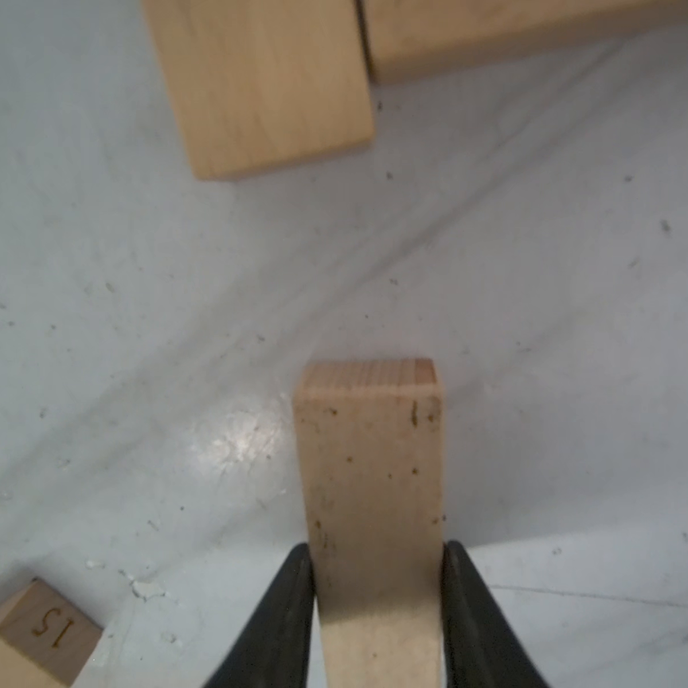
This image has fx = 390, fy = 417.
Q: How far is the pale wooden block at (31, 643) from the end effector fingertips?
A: Around 9.2 centimetres, I'd say.
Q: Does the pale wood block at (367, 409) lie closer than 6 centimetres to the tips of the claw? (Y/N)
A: Y
